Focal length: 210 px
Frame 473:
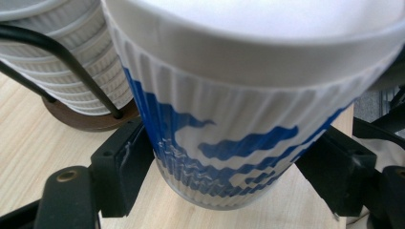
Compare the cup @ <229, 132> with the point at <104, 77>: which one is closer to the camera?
cup @ <229, 132>
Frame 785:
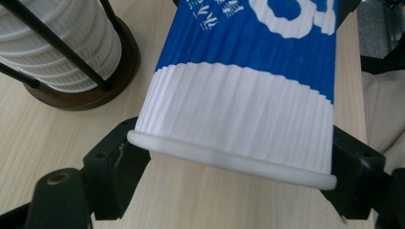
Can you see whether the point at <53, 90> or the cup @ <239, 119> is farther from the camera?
point at <53, 90>
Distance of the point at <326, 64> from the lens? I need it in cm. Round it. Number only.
6
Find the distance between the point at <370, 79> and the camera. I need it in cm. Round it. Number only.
30
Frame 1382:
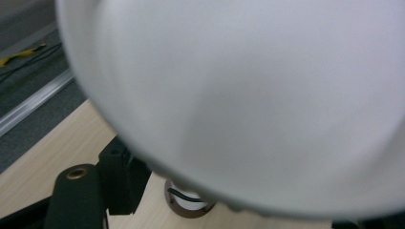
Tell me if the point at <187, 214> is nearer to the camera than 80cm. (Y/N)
Y
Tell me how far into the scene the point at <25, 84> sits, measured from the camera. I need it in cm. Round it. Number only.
125
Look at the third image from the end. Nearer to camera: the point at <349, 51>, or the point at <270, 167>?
point at <349, 51>
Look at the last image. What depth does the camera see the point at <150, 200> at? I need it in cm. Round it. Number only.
39
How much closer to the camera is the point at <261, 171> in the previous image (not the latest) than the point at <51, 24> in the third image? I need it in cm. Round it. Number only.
152
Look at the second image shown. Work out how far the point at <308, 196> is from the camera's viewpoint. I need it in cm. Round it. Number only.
18
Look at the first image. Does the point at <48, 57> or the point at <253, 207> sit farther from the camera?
point at <253, 207>
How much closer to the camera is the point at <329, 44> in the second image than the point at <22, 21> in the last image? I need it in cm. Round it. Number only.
147
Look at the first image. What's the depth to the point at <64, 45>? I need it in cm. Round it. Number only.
11
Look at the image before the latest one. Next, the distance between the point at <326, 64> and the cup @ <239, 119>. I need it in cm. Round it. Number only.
3
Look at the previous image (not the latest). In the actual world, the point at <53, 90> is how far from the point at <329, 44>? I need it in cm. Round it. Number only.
21
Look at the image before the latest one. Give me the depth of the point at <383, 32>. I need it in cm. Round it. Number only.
102
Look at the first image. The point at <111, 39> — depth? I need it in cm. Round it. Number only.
13
